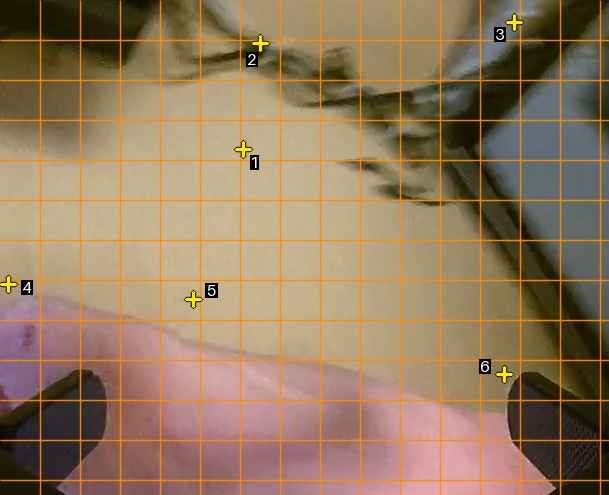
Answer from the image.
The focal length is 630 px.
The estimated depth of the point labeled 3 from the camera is 0.50 metres.
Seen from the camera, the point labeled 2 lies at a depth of 0.43 metres.
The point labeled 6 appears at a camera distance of 0.40 metres.
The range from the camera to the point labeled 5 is 0.28 metres.
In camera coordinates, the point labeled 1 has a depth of 0.38 metres.
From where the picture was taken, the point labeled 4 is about 0.22 metres away.
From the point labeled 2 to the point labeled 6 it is 0.27 metres.
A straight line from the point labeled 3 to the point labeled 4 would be 0.45 metres long.
